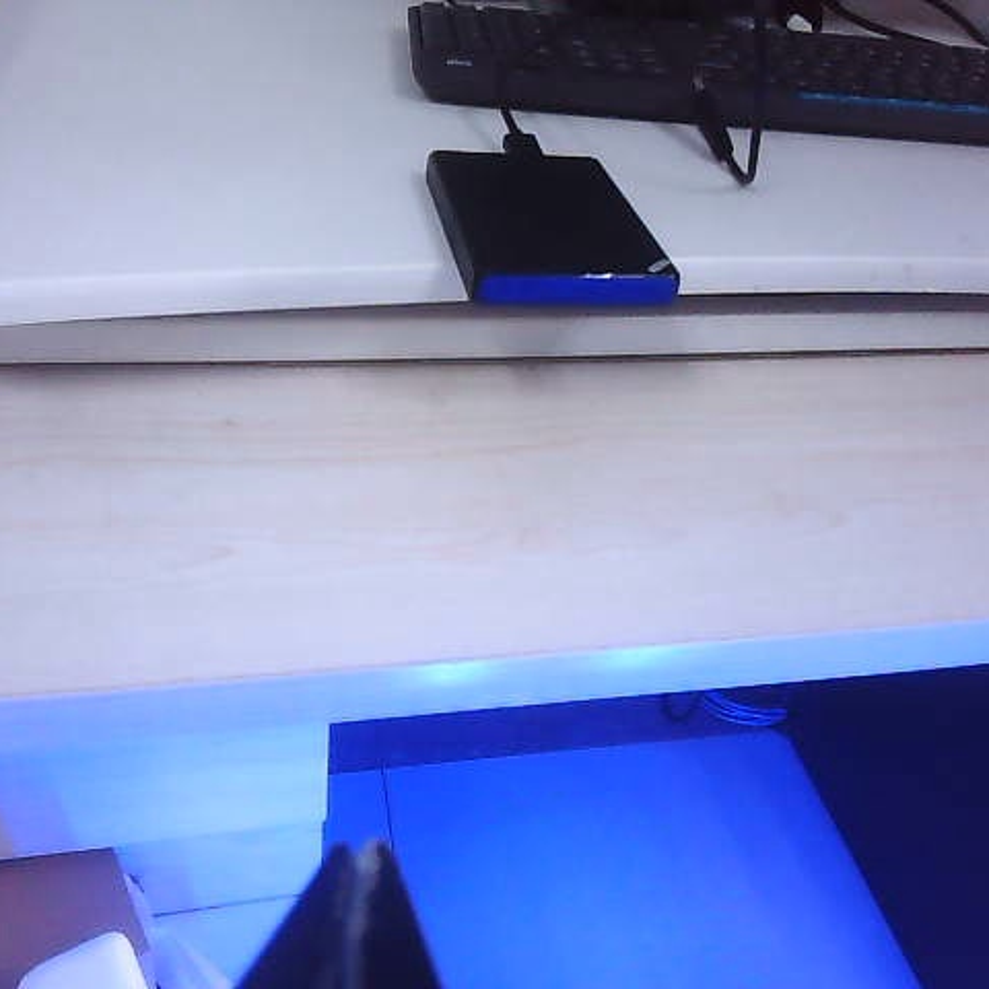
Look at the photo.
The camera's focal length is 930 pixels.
TCP aim correction toward the white riser board located at <155, 186> (inches; positive means right and down): [-4.7, -0.1]
forward distance from the fingertips along the tool axis to the white riser board located at <155, 186> (inches): 13.2
left or right from the jaws to the portable hard drive located at <549, 229>: right
fingertip approach distance the portable hard drive located at <549, 229> (inches): 12.2
